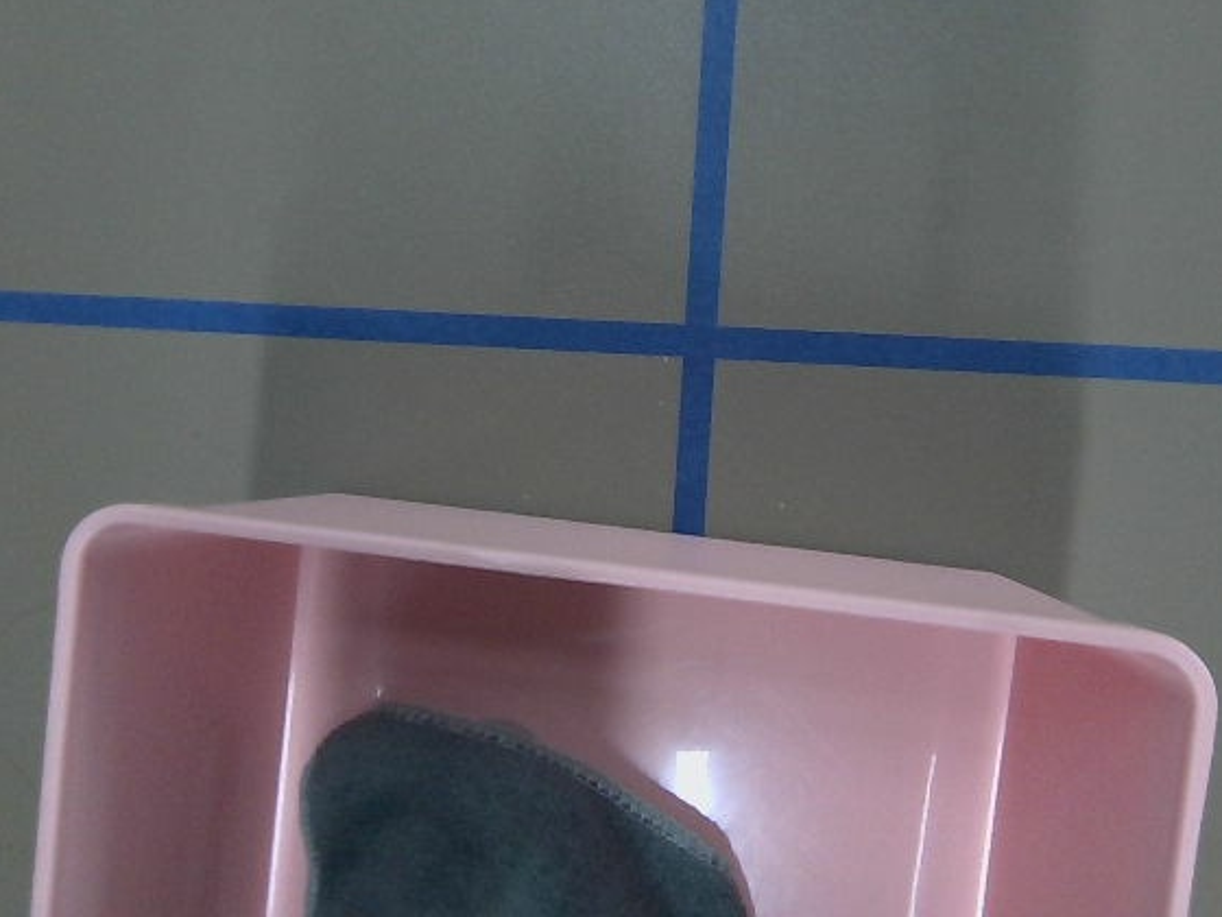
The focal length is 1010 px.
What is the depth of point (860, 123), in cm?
30.6
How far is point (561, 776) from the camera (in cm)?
29.8
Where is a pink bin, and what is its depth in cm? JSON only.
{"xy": [505, 634], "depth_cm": 31.5}
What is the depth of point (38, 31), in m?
0.33
